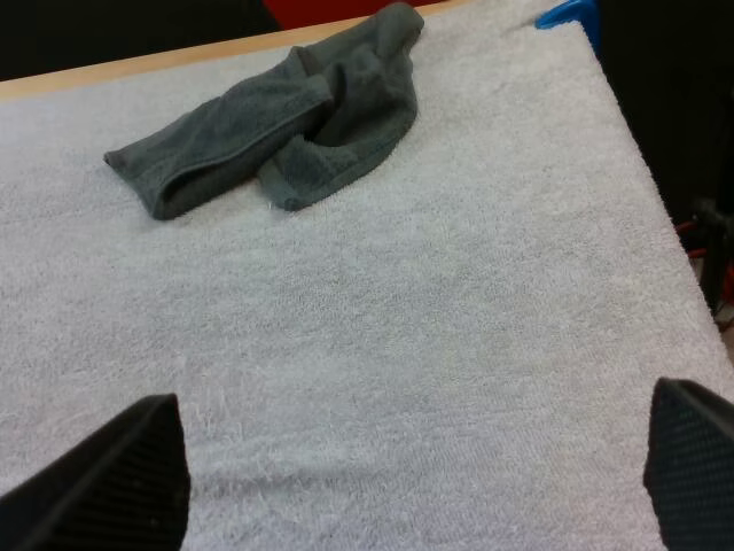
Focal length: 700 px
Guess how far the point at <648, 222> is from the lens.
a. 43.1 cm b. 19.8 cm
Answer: a
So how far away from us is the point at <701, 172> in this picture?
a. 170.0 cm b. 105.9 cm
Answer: b
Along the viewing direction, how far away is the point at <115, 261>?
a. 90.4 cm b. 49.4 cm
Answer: b
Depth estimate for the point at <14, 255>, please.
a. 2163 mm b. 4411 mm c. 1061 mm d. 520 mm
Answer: d
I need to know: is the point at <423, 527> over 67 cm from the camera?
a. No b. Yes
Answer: a
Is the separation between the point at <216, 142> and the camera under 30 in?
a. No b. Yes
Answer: b
